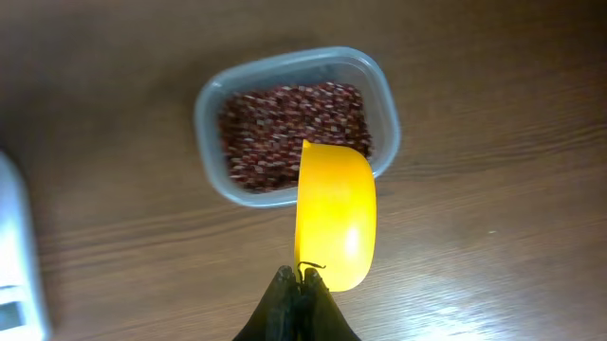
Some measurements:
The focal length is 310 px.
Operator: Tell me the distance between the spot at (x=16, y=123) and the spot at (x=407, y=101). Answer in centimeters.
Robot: 41.3
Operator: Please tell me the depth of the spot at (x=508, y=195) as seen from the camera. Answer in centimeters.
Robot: 32.2
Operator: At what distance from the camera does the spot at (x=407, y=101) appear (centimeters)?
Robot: 33.2
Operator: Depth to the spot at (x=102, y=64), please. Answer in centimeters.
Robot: 32.9
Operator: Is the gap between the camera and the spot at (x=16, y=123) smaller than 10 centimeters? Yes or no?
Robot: no
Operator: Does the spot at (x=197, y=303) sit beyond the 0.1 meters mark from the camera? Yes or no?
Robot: yes
